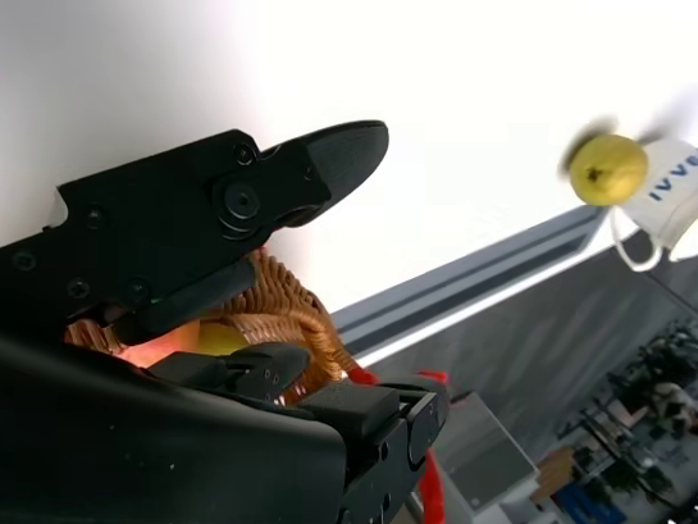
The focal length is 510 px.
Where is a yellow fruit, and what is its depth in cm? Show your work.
Pixel: (607, 169)
Edge pixels: (607, 135), (607, 205)
Span in the image = 205 − 135 = 70 px
Real span ≈ 5.5 cm
Depth = focal length × real span / span in the image = 510 × 5.5 / 70 = 40.1 cm
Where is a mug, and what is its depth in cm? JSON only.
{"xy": [690, 204], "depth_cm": 42.0}
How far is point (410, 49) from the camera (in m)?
0.259
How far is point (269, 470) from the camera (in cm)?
7.0
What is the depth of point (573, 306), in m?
2.715
